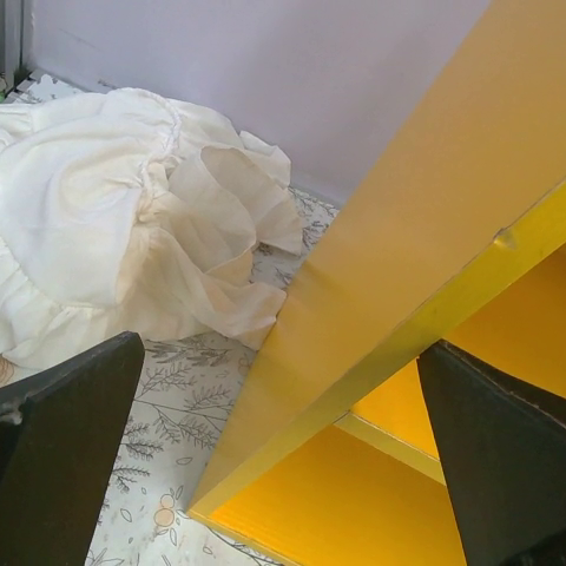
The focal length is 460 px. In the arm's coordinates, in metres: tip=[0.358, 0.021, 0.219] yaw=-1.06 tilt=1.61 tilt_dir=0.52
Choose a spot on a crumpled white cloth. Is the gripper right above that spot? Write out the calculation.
Crumpled white cloth: at (59, 236)
Spot straight below the gripper: (138, 517)
Gap right in the image ~ -0.095 m
Gap up in the image ~ 0.128 m
Image right, in the arm's axes = (cos(yaw), sin(yaw)) = (cos(-1.06), sin(-1.06)) = (0.489, -0.872)
Image up, in the arm's axes = (-sin(yaw), cos(yaw)) = (0.872, 0.489)
Move = gap right * image right + gap up * image up = -0.095 * (0.489, -0.872) + 0.128 * (0.872, 0.489) = (0.065, 0.145) m
New position = tip + move = (0.358, 0.021) + (0.065, 0.145) = (0.423, 0.166) m
Length of the move = sqrt(0.065**2 + 0.145**2) = 0.159 m
Lined up (within 0.02 m)? 0.159 >= 0.02, so no
